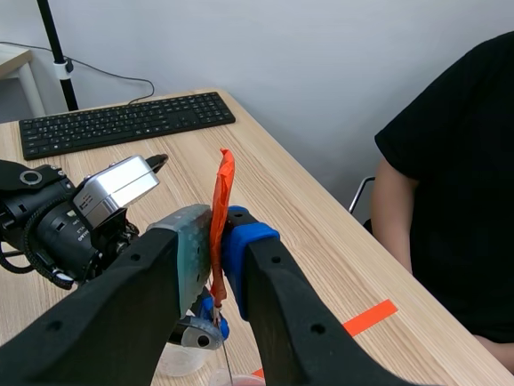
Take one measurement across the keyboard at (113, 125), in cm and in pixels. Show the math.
Physical span ≈ 41.7 cm
Endpoints: (20, 141), (228, 107)
Span in pixels = sqrt((228 - 20)^2 + (141 - 107)^2) = 211 px
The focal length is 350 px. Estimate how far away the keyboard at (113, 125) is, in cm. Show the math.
Depth = focal length * physical span / span in pixels = 350 * 41.7 / 211 = 69.2 cm
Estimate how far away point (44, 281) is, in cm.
45.8
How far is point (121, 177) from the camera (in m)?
0.217
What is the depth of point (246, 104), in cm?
89.0
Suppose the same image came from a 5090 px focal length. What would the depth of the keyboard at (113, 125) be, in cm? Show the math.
Depth = focal length * physical span / span in pixels = 5090 * 41.7 / 211 = 1005.9 cm
